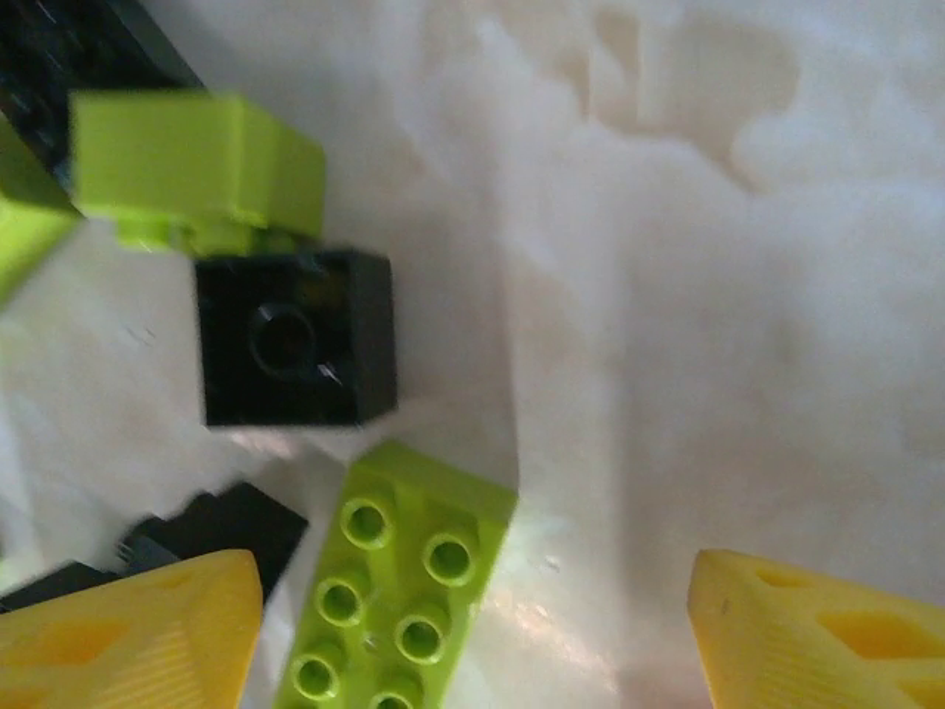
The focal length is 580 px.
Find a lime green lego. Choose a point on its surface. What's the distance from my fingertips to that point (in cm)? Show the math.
Where the fingertips would meet: pixel (476, 580), depth ≈ 9.3 cm
Lime green lego: pixel (418, 525), depth ≈ 10.4 cm
Forward = object depth - fingertip depth = 10.4 - 9.3 = 1.1 cm
Right of the fingertips ≈ -1.0 cm
Down from the fingertips ≈ -0.6 cm
Distance = √(forward² + right² + down²) = √(1.1² + (-1.0)² + (-0.6)²) = 1.6 cm
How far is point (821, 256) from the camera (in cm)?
10.6
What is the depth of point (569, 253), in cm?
11.4
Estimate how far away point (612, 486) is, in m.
0.12
